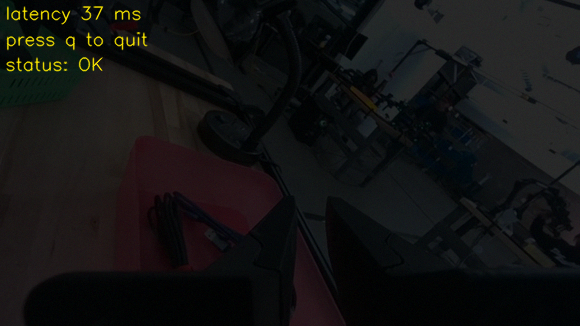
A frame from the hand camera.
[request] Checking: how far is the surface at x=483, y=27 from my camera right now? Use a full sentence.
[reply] From the viewpoint of this photo, the surface at x=483, y=27 is 4.24 meters away.
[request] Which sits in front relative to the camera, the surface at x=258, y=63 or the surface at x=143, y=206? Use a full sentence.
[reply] Of the surface at x=143, y=206 and the surface at x=258, y=63, the one nearer the lens is the surface at x=143, y=206.
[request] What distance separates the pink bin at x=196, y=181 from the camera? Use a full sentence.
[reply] The distance between the lens and the pink bin at x=196, y=181 is 0.37 meters.
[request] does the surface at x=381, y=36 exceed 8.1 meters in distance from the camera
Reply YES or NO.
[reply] NO
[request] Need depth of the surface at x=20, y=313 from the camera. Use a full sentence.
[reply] The distance between the camera and the surface at x=20, y=313 comes out to 0.19 meters.
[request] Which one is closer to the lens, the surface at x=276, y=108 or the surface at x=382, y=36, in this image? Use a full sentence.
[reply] When the surface at x=276, y=108 and the surface at x=382, y=36 are compared by distance to the camera, the closer is the surface at x=276, y=108.
